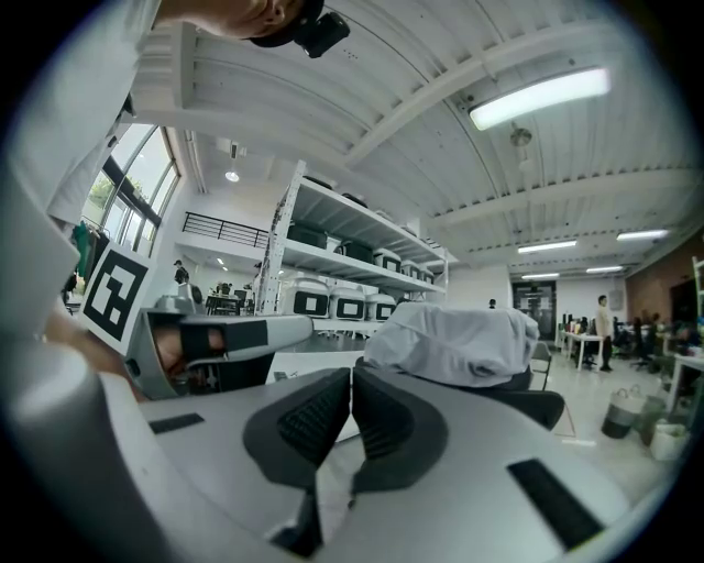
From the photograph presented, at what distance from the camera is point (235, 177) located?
457.9 cm

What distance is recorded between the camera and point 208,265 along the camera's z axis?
6519 mm

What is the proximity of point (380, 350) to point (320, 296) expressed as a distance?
88.1 centimetres

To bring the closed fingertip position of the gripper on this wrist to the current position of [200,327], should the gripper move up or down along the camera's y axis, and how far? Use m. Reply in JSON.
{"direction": "up", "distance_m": 0.020}

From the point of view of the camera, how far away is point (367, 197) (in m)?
2.116

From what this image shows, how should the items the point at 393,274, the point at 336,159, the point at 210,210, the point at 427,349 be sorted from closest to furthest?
the point at 427,349
the point at 393,274
the point at 336,159
the point at 210,210

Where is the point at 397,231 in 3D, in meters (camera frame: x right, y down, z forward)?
(0.398, -0.455, 1.422)

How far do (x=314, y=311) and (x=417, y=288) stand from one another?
1322mm

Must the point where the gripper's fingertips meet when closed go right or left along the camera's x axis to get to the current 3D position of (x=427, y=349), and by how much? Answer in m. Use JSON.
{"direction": "right", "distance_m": 0.134}

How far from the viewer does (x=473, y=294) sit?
4186 mm

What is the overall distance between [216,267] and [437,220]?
908.8cm

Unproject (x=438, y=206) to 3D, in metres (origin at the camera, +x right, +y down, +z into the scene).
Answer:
(1.418, -1.270, 2.450)

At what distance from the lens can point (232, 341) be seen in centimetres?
10.0

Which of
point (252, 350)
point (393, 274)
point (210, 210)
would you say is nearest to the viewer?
point (252, 350)

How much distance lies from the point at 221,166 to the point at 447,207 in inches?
262.96

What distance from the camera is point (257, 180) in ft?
15.983

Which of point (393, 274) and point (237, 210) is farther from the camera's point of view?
point (237, 210)

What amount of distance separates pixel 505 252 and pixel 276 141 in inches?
188.85

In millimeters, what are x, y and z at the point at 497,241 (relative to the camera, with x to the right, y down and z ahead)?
(3223, -915, 2963)

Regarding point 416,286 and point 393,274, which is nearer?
point 393,274

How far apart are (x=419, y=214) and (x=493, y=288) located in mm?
3241

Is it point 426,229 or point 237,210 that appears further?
point 237,210

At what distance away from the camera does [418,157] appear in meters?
1.615

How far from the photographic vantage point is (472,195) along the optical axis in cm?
199.2

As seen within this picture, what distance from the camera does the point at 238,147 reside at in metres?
3.254

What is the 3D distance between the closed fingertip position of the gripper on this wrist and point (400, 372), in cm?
20.5

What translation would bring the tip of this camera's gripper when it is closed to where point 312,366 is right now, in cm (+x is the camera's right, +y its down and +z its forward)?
(-27.7, 54.6, 98.0)
